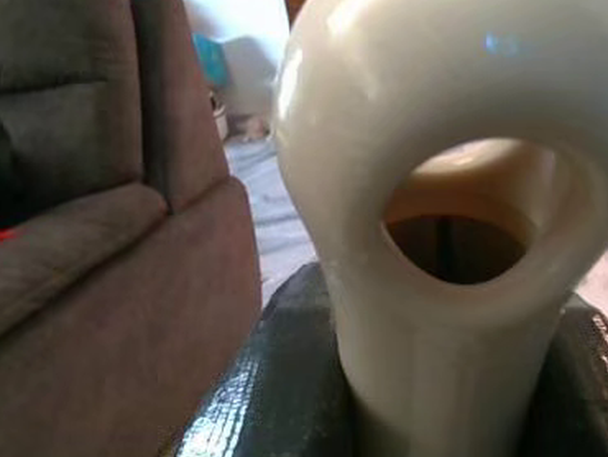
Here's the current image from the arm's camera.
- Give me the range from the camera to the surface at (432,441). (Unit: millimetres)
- Somewhere near 67 mm.
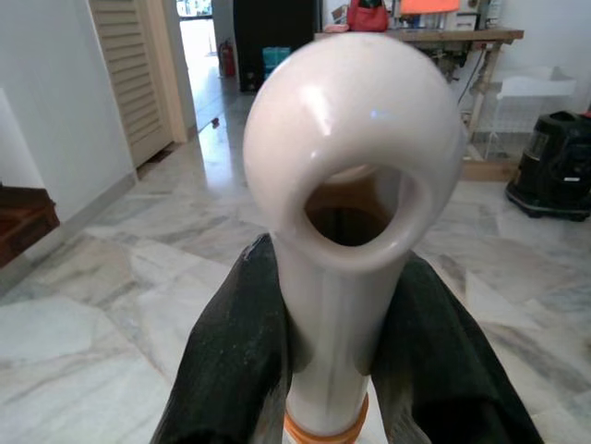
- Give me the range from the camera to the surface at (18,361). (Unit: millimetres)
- Somewhere near 975 mm.
